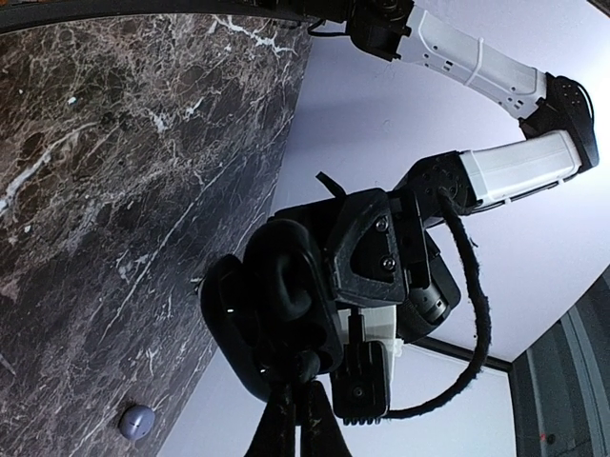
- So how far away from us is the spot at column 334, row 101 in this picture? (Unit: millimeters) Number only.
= 635
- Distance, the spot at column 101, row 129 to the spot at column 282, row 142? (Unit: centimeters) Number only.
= 48.8
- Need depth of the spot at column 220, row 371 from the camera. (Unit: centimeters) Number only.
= 72.7
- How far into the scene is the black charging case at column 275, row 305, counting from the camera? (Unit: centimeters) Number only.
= 9.8
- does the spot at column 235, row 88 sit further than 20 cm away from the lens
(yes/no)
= yes
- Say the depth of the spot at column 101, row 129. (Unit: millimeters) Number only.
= 165
